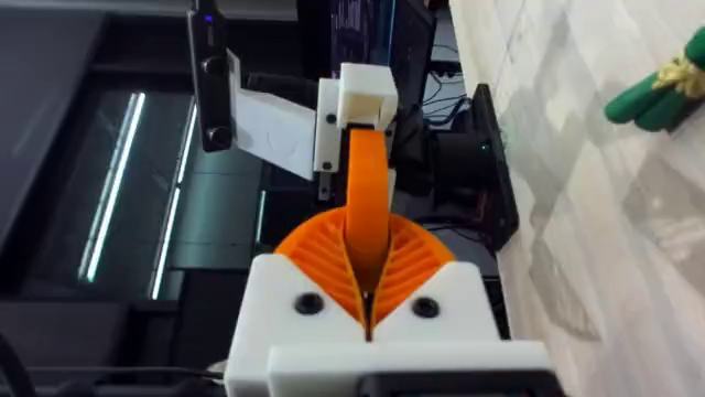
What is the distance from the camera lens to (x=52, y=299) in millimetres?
2056

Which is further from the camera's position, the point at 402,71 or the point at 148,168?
the point at 148,168

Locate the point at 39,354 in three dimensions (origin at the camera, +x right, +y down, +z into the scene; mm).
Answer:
(-1499, 764, 1894)

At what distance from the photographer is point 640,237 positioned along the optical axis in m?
0.231

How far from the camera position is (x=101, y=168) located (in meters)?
2.843

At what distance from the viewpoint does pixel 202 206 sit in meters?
2.903

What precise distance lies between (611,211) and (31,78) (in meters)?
3.782

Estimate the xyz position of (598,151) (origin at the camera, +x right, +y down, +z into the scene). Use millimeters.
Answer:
(162, -27, 271)

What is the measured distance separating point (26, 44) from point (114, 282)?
207.5cm

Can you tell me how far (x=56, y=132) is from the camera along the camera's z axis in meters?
2.712

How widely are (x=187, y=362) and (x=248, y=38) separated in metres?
2.689

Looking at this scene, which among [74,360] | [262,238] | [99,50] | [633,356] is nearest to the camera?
[633,356]

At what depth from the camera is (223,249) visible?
2749 millimetres

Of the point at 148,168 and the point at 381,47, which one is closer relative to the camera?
the point at 381,47

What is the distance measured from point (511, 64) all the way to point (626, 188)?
22.3 centimetres

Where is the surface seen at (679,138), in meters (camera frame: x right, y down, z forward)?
(0.164, -0.028, 0.206)

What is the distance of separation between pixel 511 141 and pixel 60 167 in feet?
10.622

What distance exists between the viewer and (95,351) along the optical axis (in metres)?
1.920

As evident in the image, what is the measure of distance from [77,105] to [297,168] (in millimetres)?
3337

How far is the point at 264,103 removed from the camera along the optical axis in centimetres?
34.5

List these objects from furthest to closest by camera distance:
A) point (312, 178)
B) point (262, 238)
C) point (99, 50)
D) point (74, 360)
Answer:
point (99, 50) → point (262, 238) → point (74, 360) → point (312, 178)

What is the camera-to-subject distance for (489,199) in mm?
439
